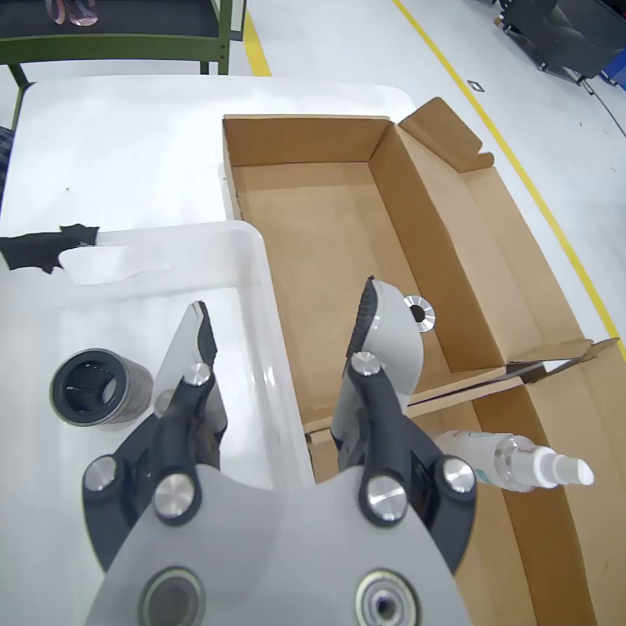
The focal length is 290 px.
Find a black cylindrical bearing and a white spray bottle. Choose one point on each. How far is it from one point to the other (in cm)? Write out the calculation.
Black cylindrical bearing: pixel (101, 387), depth ≈ 22.7 cm
White spray bottle: pixel (510, 459), depth ≈ 18.7 cm
Difference in the image plane ≈ 31.1 cm
Depth difference = 22.7 − 18.7 = 4.0 cm
Distance = √(difference in the image plane² + depth difference²) = √(31.1² + 4.0²) = 31.4 cm
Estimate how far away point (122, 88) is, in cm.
37.7
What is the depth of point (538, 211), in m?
1.490
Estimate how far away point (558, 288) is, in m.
0.399
